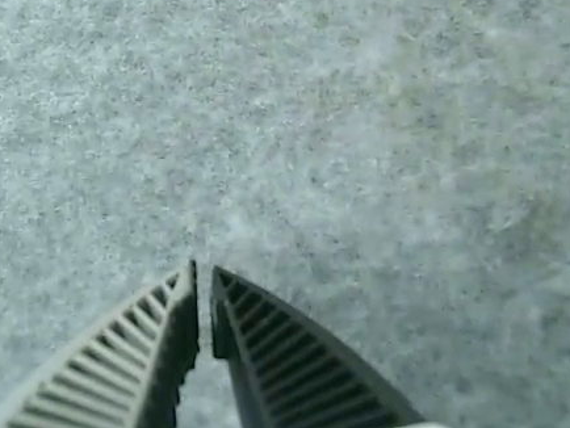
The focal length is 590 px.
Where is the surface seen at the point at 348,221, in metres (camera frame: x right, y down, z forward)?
(0.020, 0.002, 0.186)

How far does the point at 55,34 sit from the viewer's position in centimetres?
21.6

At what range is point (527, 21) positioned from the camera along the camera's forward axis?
0.667 feet

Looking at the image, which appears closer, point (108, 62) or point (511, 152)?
point (511, 152)

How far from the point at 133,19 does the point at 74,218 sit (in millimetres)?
78

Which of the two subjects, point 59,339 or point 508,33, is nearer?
point 59,339

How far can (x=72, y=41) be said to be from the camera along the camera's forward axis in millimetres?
214

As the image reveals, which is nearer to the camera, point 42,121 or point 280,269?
point 280,269

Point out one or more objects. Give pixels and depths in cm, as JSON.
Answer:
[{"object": "table", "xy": [365, 62], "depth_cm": 20.3}]

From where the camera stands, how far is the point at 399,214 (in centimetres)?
18.6

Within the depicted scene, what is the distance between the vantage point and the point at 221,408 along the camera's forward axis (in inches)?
6.81

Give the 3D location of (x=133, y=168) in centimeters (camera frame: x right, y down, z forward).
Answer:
(-5.1, -1.5, 19.7)

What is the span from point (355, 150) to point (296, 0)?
63 millimetres

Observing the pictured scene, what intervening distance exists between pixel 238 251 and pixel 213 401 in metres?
0.044

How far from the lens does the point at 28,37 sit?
0.216 meters

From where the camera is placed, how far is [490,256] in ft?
0.592

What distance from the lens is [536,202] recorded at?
0.184 metres

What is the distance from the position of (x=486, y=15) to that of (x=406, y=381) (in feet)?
0.412
